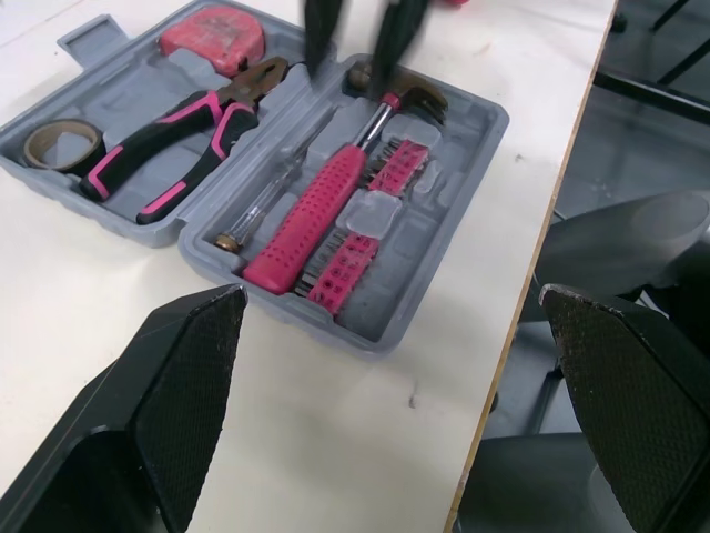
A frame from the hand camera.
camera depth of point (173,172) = 24.7 cm
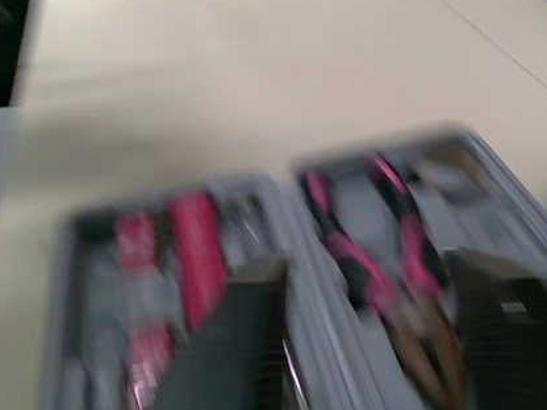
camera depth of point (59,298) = 25.4 cm
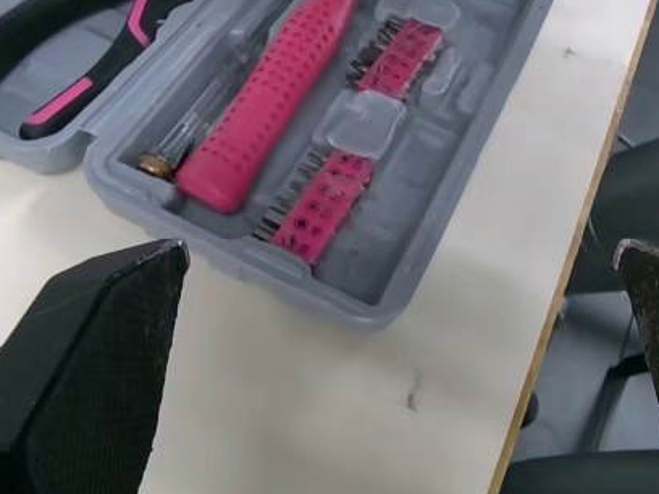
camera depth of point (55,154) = 22.3 cm
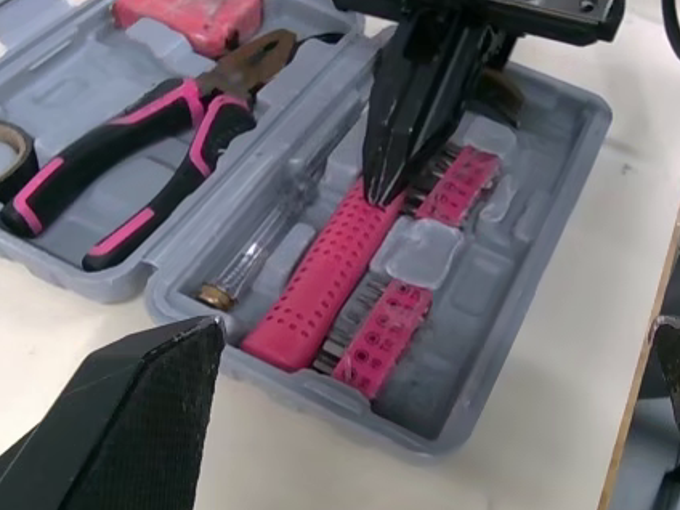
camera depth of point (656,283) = 25.8 cm
